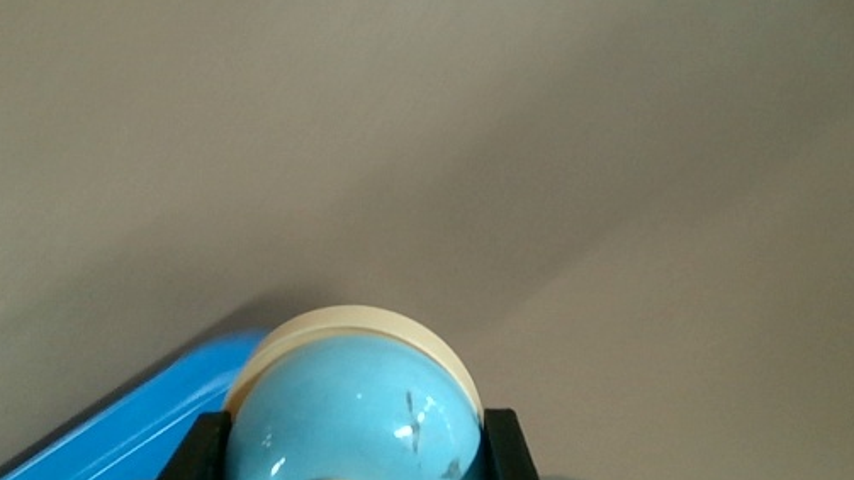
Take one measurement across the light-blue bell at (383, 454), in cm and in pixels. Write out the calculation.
Actual size ≈ 5.3 cm
Edges: (226, 454), (479, 454)
Size in pixels = 479 − 226 = 253 px
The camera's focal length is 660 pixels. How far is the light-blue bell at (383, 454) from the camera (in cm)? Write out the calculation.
Depth = focal length × actual size / size in pixels = 660 × 5.3 / 253 = 13.8 cm
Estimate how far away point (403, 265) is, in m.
0.263
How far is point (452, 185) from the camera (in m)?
0.263
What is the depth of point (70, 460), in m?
0.231
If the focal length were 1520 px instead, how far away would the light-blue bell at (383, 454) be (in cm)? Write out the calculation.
Depth = focal length × actual size / size in pixels = 1520 × 5.3 / 253 = 31.8 cm
